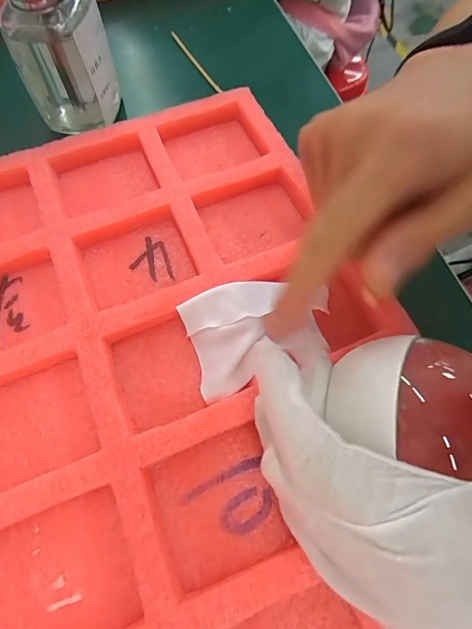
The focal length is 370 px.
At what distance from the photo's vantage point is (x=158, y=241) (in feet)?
0.782

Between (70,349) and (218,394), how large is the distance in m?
0.084

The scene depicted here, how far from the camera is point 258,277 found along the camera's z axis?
0.704ft

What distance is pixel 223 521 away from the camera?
0.181 m

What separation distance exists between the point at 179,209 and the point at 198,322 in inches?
3.05

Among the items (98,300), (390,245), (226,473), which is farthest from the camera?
(98,300)

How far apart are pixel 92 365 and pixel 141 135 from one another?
166mm

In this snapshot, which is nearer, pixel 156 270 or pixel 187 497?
pixel 187 497

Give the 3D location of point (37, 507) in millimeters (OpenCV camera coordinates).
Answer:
(-92, 88, 170)

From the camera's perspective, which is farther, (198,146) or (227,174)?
(198,146)

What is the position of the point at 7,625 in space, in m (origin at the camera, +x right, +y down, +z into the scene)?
(-0.100, 0.134, 0.163)

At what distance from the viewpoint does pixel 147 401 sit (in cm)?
20.1

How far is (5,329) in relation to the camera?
21.3 centimetres

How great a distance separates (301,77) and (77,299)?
61.9cm

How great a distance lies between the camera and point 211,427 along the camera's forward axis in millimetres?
184

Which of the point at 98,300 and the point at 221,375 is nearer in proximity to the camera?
the point at 221,375

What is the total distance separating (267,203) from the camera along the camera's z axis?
252 mm

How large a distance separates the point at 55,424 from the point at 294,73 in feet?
2.168

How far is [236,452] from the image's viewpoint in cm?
19.3

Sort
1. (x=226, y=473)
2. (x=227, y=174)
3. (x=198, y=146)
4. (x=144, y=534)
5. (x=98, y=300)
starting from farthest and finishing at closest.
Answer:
(x=198, y=146) → (x=227, y=174) → (x=98, y=300) → (x=226, y=473) → (x=144, y=534)

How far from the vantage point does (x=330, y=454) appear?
0.118m

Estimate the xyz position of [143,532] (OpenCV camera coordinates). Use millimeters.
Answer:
(-41, 95, 166)

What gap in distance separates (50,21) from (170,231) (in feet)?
0.505
